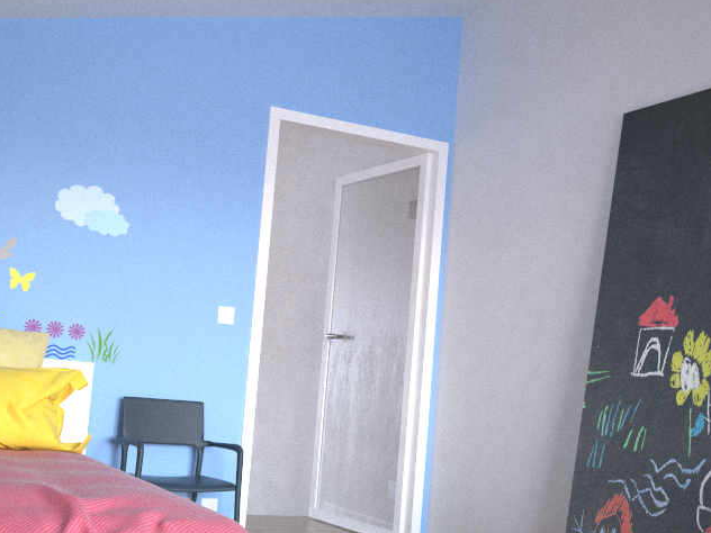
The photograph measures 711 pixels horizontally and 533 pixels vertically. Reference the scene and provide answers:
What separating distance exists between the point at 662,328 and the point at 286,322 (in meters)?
3.60

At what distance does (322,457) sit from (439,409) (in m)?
1.02

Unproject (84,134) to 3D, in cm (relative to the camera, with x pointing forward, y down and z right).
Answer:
(443, -60, -122)

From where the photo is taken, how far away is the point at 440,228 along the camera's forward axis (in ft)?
17.4

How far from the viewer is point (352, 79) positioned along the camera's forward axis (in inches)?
201

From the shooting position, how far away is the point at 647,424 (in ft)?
12.2

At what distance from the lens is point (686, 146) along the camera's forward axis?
3.88m

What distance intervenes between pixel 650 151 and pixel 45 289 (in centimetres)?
259

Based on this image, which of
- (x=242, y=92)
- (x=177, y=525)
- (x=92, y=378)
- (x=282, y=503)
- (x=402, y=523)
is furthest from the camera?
(x=282, y=503)

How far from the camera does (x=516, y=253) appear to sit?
4780 mm

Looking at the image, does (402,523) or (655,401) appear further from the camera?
(402,523)

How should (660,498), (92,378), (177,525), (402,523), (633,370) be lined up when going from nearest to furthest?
(177,525)
(660,498)
(633,370)
(92,378)
(402,523)

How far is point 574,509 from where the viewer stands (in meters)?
3.93

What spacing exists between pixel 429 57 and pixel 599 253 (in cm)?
162

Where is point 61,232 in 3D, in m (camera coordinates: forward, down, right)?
(4.34, -0.15, -1.30)

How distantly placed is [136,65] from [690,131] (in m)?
2.40

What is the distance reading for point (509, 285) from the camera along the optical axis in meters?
4.80

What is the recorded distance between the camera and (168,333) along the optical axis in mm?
4549

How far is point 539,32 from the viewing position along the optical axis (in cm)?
486

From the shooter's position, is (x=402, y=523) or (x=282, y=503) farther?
(x=282, y=503)

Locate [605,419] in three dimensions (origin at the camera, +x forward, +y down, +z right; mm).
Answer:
(3899, 593, 960)

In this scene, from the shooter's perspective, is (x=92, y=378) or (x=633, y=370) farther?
(x=92, y=378)

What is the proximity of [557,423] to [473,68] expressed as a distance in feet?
6.49
